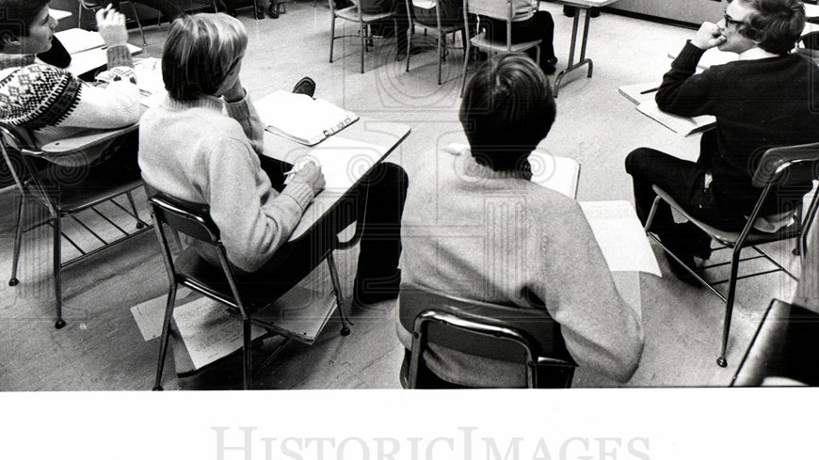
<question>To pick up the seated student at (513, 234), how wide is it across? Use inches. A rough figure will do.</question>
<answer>About 18 in</answer>
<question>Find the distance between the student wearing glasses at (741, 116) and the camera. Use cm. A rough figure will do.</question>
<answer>About 228 cm</answer>
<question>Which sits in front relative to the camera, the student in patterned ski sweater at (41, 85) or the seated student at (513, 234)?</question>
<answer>The seated student</answer>
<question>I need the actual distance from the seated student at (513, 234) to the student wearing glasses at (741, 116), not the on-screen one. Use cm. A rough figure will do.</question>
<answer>About 116 cm</answer>
